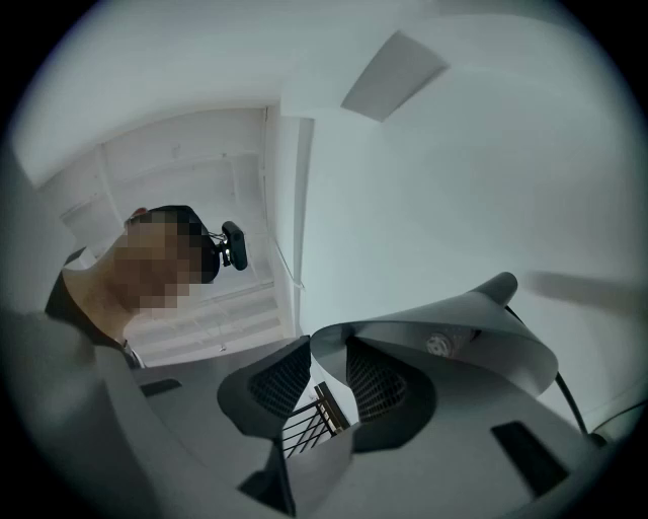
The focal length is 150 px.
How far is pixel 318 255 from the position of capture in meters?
0.88

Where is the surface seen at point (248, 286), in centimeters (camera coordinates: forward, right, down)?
(271.1, -155.6, 49.2)

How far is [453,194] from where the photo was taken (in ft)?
0.78

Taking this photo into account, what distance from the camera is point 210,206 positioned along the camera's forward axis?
139.9 cm

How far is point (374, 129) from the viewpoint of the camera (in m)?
0.34

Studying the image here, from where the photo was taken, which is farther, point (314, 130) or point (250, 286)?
point (250, 286)

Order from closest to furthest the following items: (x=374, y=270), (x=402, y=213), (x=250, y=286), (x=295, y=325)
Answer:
1. (x=402, y=213)
2. (x=374, y=270)
3. (x=295, y=325)
4. (x=250, y=286)

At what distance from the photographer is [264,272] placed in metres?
2.62

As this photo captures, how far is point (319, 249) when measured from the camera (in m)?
0.85

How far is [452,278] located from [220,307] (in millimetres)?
3610

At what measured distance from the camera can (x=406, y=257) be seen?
0.38m

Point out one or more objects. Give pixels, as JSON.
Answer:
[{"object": "lamp shade", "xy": [461, 327]}, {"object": "socket", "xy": [443, 345]}]

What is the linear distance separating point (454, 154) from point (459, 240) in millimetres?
170

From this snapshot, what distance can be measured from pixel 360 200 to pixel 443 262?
1.021ft

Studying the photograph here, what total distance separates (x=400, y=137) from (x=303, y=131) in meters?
0.54

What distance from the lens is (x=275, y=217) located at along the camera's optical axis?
55.70 inches

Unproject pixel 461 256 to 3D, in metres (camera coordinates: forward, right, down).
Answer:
(0.255, 0.267, -0.008)

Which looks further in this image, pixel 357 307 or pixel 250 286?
pixel 250 286
